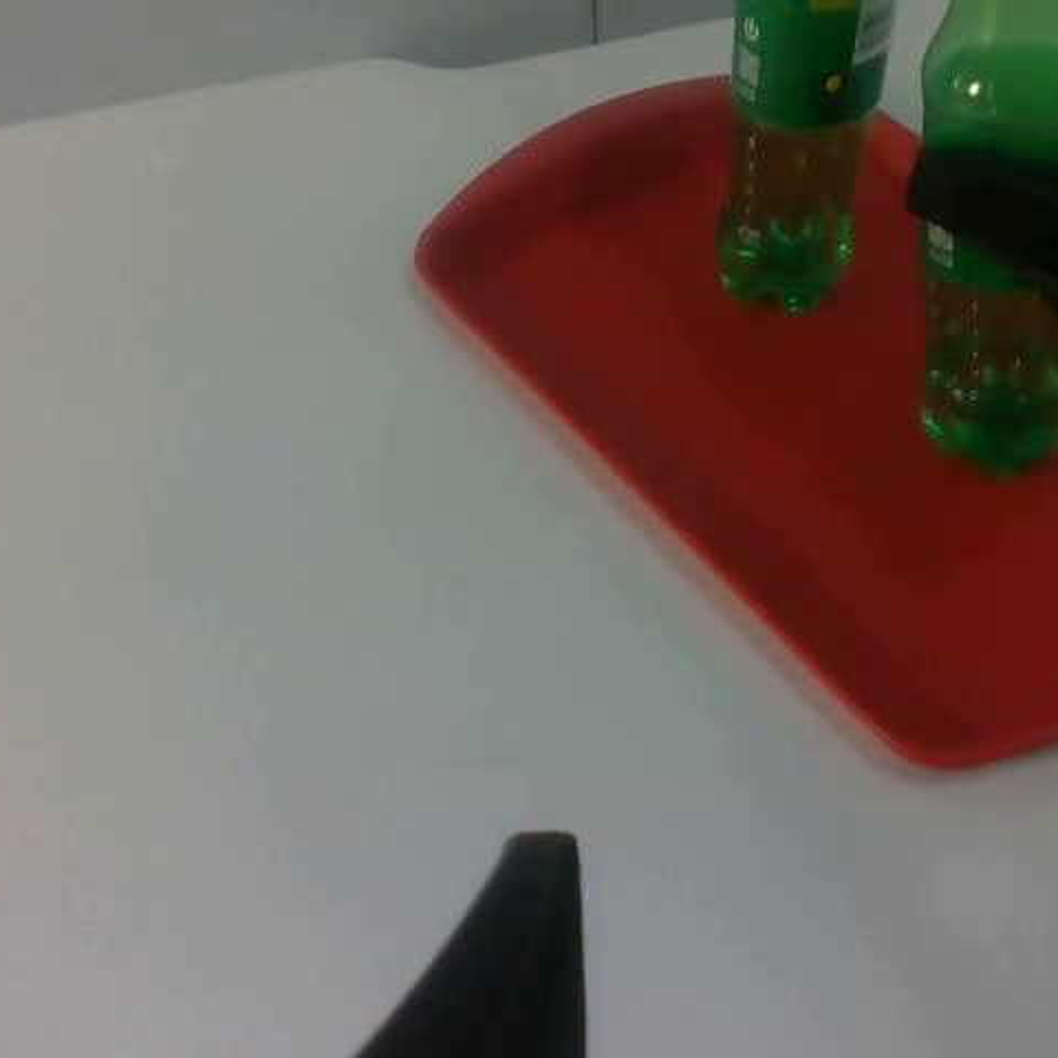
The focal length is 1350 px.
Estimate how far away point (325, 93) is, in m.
0.720
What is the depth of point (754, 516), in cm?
52.6
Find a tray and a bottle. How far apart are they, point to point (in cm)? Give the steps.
Tray: pixel (988, 618), depth ~ 49.6 cm
Bottle: pixel (812, 56), depth ~ 50.7 cm
Difference across the image ~ 21.8 cm
Depth difference = 50.7 - 49.6 = 1.1 cm
Distance = sqrt(difference across the image**2 + depth difference**2) = sqrt(21.8**2 + 1.1**2) = 21.8 cm
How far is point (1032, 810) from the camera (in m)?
0.446
